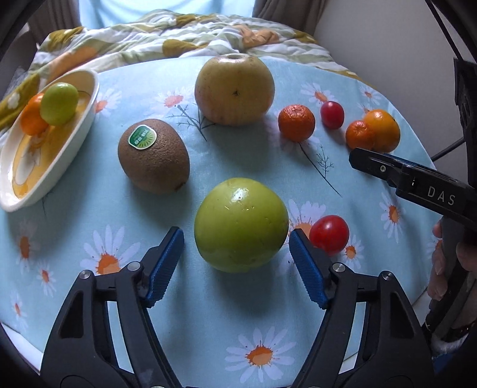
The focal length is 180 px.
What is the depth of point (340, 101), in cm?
22.2
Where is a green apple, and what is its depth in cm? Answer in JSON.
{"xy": [241, 225], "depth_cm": 8.0}
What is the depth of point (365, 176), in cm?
17.0
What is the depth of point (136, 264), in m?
0.07
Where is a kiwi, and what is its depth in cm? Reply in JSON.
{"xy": [159, 169], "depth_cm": 11.0}
